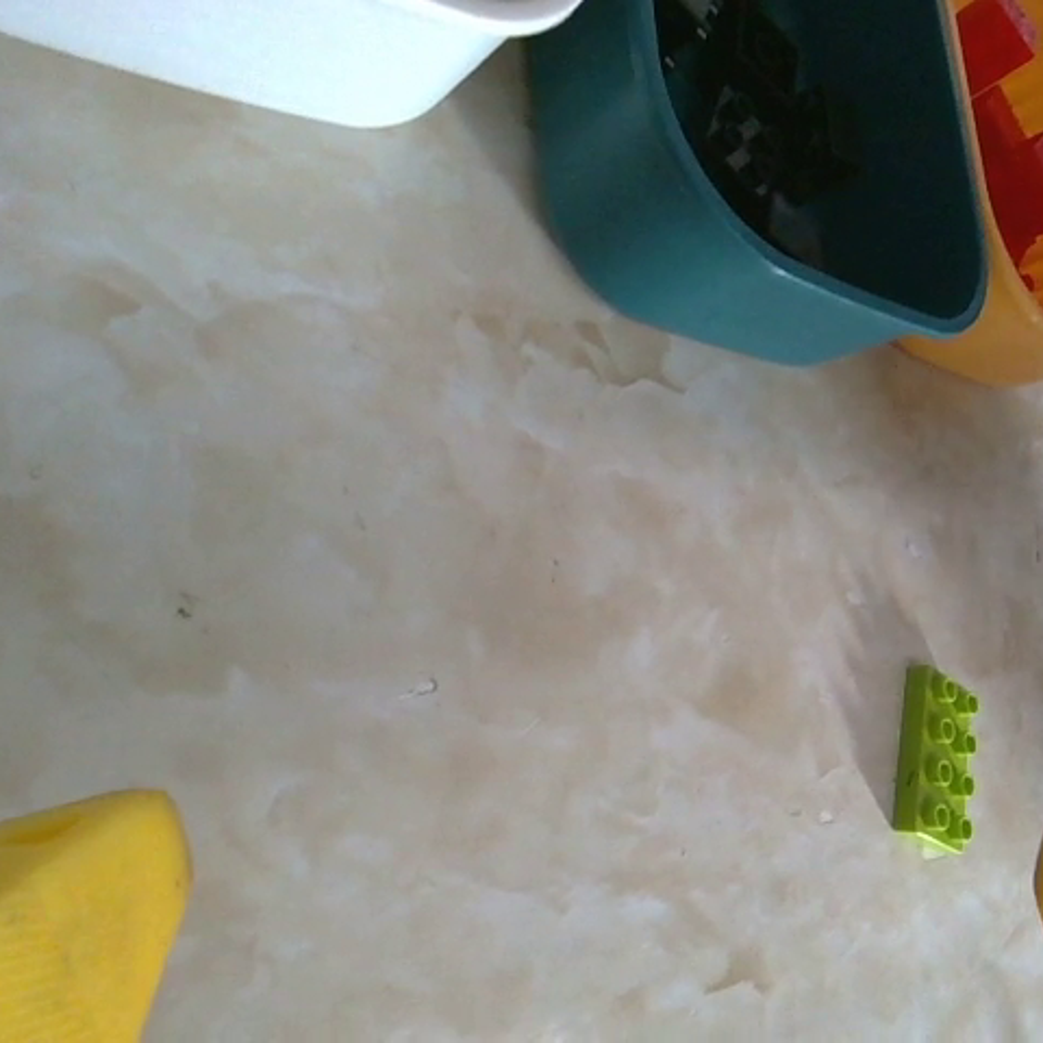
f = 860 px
The longest side of the lime green lego is approximately 2.5 inches.
As the crow flies, the lime green lego located at (935, 783) to the white tub located at (355, 64) is 11.4 inches.
Between the lime green lego and the white tub, the greater distance from the camera belongs to the lime green lego.
